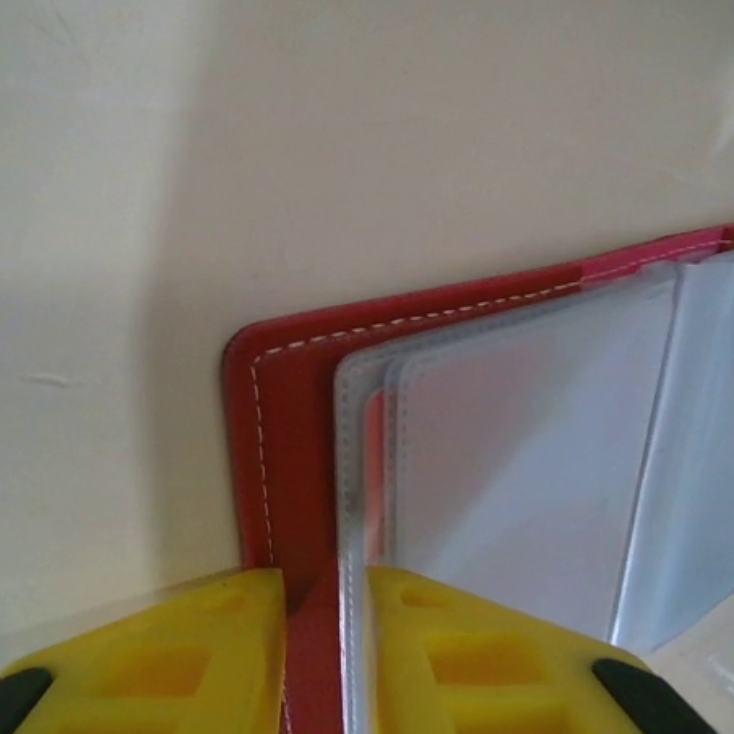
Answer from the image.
Horizontal and vertical move so the jaws point at the red cover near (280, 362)? Measure in inches. Answer in a sentence. -> To aim the arm at the red cover, jog it 0.2 inches left and 1.5 inches up.
